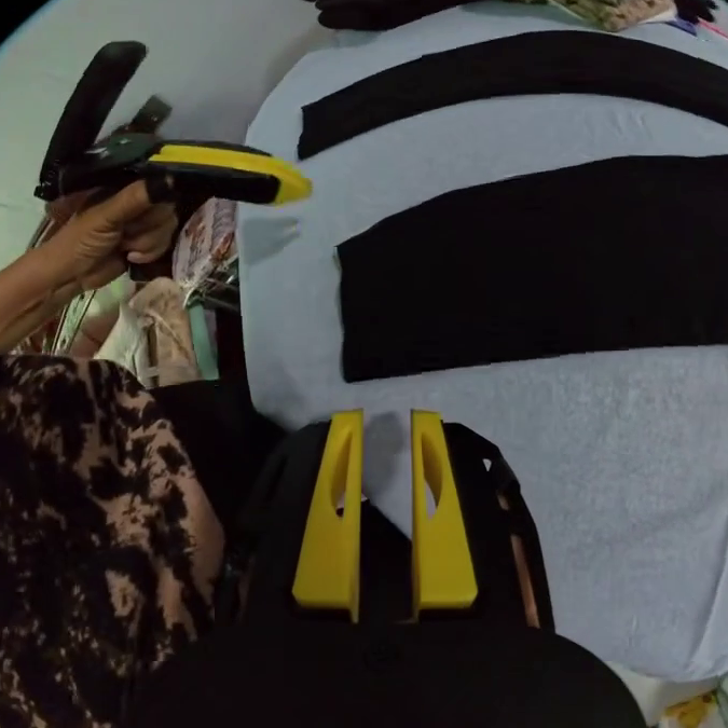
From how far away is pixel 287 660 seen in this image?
0.035 metres

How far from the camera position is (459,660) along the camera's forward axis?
3.3cm

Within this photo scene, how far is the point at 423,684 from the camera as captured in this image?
0.097 ft

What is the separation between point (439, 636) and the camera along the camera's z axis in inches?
1.48

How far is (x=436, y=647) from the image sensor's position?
0.036m

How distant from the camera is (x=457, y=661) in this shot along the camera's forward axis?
3.3cm
